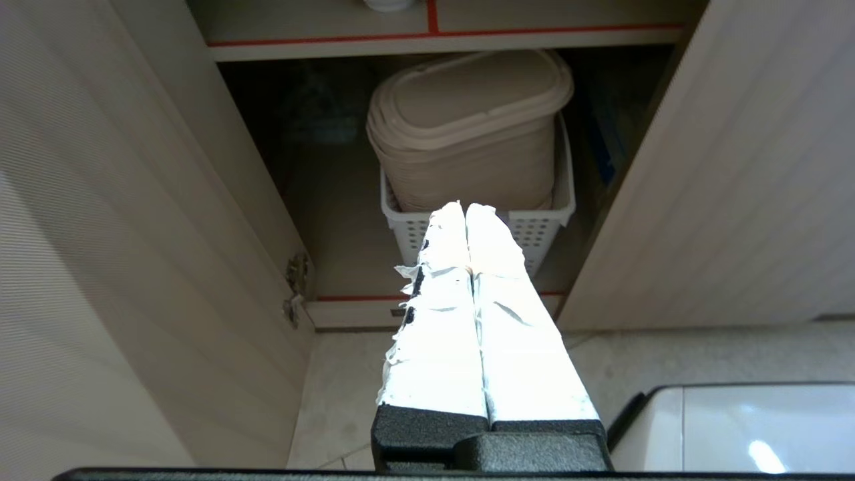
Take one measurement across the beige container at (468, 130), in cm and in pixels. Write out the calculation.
Physical size: about 22.8 cm
Edges: (368, 132), (554, 129)
Size in pixels = sqrt((554 - 368)^2 + (132 - 129)^2) = 186 px
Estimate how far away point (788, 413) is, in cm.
43.1
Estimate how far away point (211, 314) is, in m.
0.424
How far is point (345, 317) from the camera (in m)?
0.708
